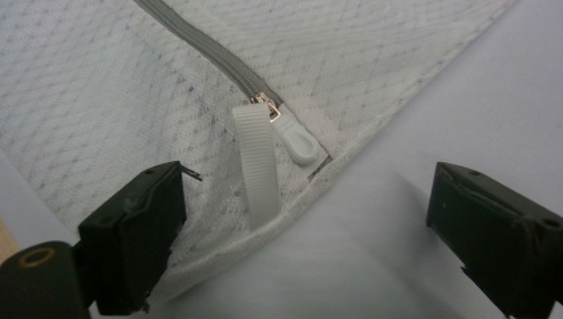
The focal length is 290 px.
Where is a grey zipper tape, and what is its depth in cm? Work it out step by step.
Position in the image: (251, 116)
Edges: (250, 105), (268, 221)
Size in the image = √((268 − 250)² + (221 − 105)²) = 117 px
Real size ≈ 4.2 cm
Distance from the camera = focal length × real size / size in the image = 290 × 4.2 / 117 = 10.4 cm
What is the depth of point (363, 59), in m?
0.13
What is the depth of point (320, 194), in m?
0.11
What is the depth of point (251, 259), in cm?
10.5
